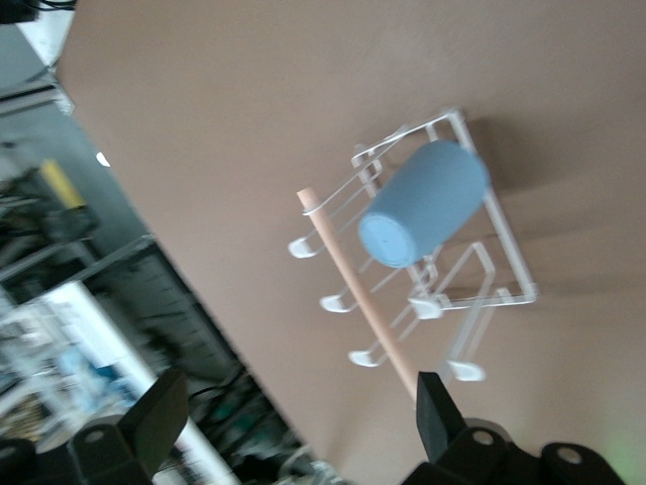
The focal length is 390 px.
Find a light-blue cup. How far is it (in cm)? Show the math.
Location: (434, 194)
Edges: (371, 256), (474, 153)
Apparent size = sqrt((474 - 371)**2 + (256 - 153)**2) = 146 px
Real size ~ 12.4 cm
Distance = focal length * real size / apparent size = 390 * 12.4 / 146 = 33.1 cm
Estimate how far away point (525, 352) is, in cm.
48.8
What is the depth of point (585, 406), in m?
0.48
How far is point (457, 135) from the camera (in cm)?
38.9
